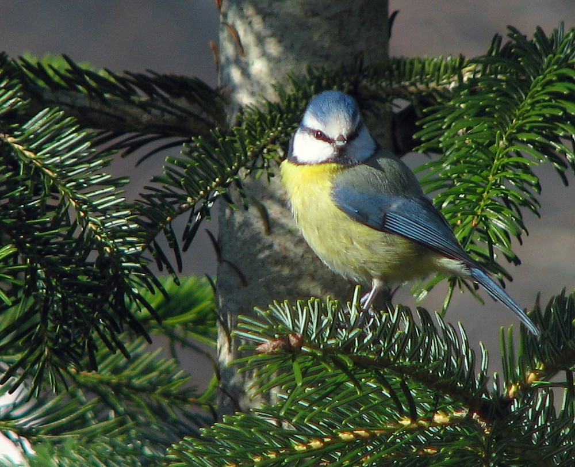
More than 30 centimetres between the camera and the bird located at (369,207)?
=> Yes.
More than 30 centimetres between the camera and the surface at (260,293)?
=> Yes.
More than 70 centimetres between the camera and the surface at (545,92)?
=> No.
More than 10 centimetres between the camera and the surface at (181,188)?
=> Yes.
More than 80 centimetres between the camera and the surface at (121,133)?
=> No.
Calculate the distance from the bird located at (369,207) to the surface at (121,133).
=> Somewhere around 8.9 centimetres.
